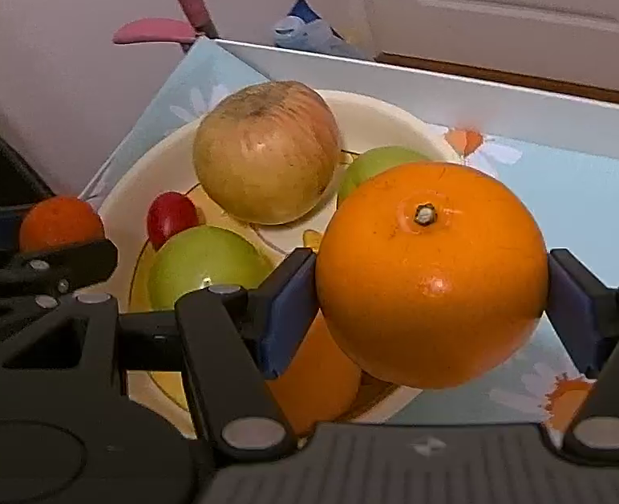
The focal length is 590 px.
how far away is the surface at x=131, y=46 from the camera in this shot 886 mm
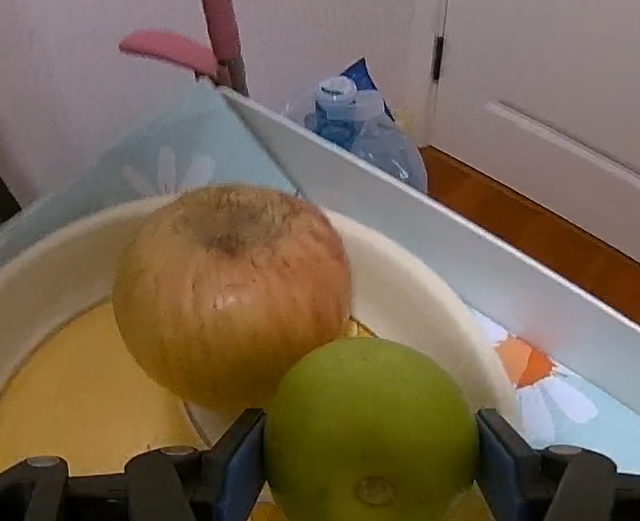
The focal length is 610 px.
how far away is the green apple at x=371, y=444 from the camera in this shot 113 mm
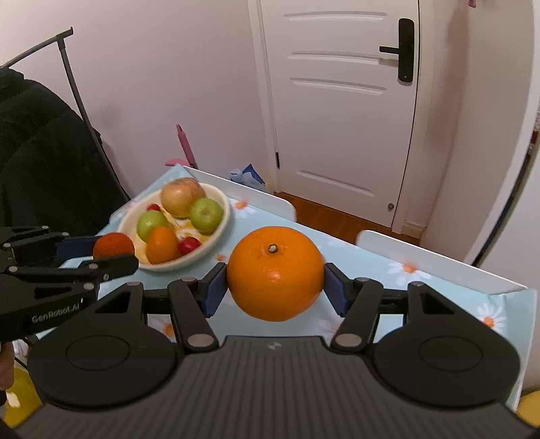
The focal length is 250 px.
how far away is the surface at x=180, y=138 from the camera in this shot 618 mm
